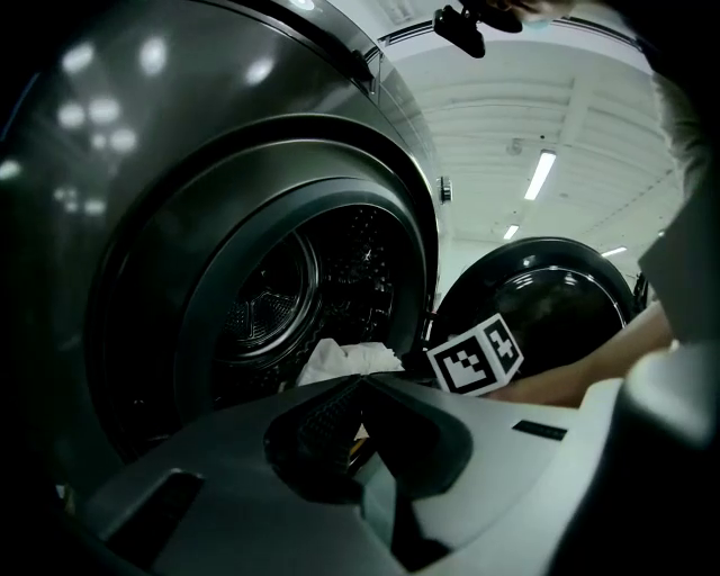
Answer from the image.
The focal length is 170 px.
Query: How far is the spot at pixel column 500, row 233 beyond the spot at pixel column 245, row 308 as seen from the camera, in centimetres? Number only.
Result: 391.2
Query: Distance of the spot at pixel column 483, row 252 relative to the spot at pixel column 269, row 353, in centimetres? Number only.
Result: 634.1
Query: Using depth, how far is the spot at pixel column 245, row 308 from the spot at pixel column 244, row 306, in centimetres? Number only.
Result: 0.8
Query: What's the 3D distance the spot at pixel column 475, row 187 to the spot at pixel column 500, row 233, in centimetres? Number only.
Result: 285.9
